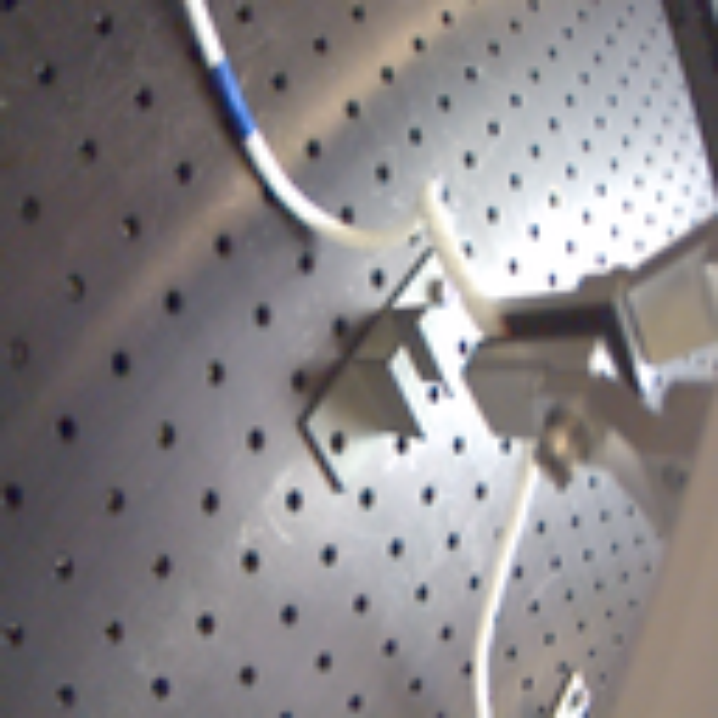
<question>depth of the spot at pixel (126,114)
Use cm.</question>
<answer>Around 17.9 centimetres.</answer>
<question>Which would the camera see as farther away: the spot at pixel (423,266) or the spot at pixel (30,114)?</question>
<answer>The spot at pixel (423,266).</answer>
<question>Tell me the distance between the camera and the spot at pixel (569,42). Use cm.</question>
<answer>Around 32.9 centimetres.</answer>
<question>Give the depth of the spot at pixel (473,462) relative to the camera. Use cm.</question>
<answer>Around 27.6 centimetres.</answer>
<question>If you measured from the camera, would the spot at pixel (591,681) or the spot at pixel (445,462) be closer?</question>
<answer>The spot at pixel (445,462).</answer>
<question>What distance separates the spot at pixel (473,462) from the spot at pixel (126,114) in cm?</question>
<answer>Around 19.0 centimetres.</answer>
